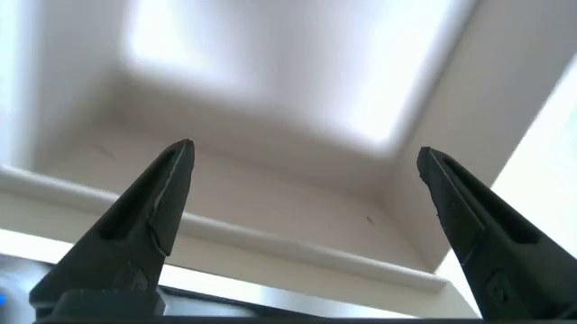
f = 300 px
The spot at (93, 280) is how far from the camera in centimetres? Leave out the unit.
7.0

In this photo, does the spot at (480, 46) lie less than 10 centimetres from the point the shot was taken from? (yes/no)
no

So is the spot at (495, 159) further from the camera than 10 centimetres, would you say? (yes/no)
yes

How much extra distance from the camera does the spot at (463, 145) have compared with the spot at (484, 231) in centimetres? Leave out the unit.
16.3

